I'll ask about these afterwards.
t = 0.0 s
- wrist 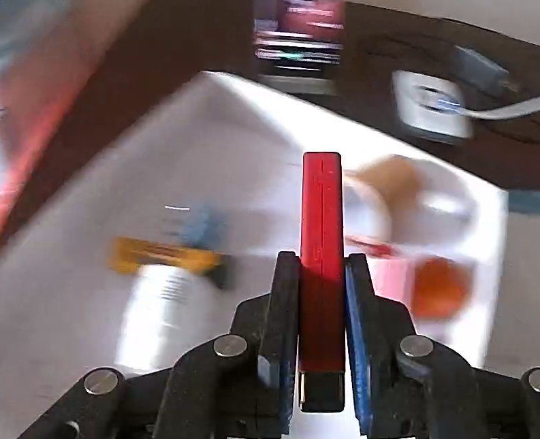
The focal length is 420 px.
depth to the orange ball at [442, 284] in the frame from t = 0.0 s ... 239 mm
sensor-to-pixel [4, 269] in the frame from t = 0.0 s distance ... 209 mm
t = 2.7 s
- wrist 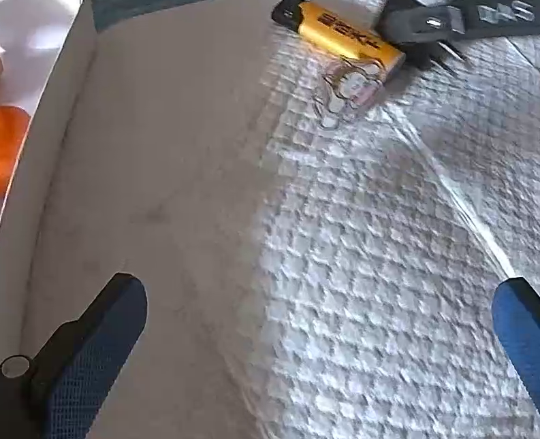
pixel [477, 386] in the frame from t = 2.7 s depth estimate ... 145 mm
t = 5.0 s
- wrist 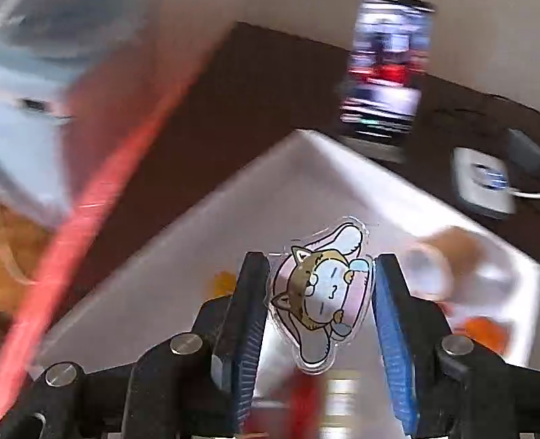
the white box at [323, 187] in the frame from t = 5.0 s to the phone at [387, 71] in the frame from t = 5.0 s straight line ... 144 mm
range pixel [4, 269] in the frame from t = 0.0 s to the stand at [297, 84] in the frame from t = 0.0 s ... 297 mm
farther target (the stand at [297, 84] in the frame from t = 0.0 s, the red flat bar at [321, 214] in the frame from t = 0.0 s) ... the stand
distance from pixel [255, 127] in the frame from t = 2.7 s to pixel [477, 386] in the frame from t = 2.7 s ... 151 mm
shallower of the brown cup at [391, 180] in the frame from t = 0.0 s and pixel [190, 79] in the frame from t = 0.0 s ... the brown cup at [391, 180] in the frame from t = 0.0 s
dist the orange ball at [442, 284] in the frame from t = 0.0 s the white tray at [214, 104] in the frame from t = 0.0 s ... 232 mm
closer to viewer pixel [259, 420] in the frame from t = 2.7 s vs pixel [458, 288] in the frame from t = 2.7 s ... pixel [259, 420] in the frame from t = 2.7 s
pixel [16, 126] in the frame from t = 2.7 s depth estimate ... 154 mm
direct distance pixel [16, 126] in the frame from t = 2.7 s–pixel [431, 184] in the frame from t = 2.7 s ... 189 mm
